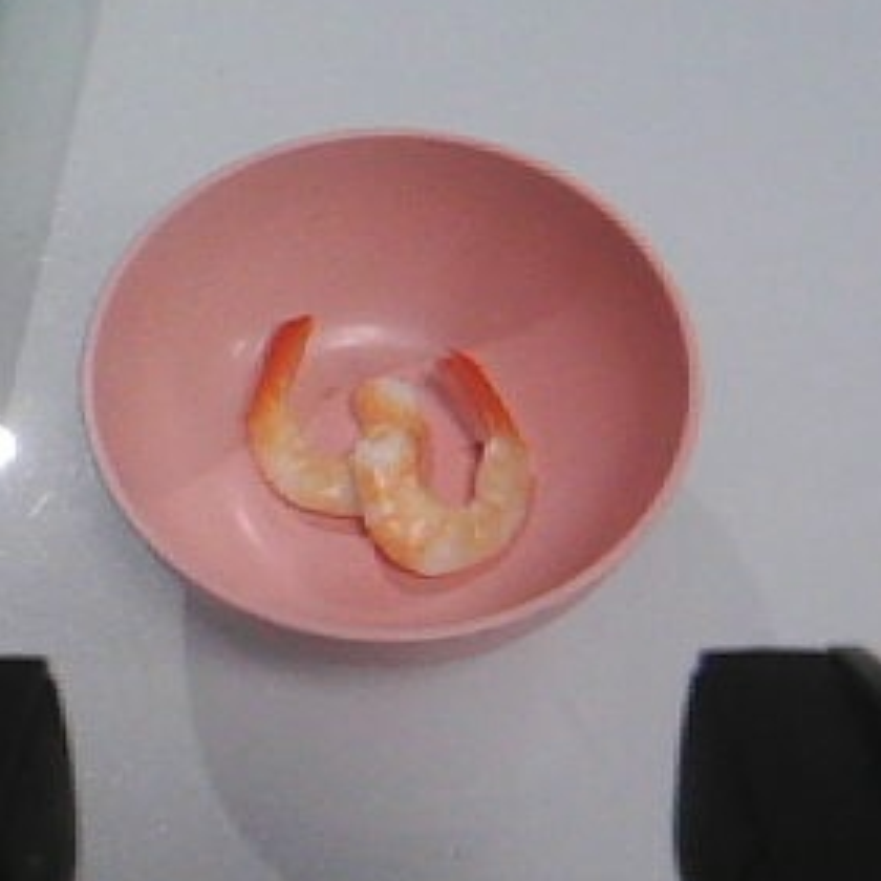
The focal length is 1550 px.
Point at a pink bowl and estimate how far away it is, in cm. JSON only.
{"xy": [423, 246], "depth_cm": 39.1}
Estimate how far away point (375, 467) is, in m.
0.365
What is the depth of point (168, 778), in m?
0.349
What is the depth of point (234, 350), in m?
0.387
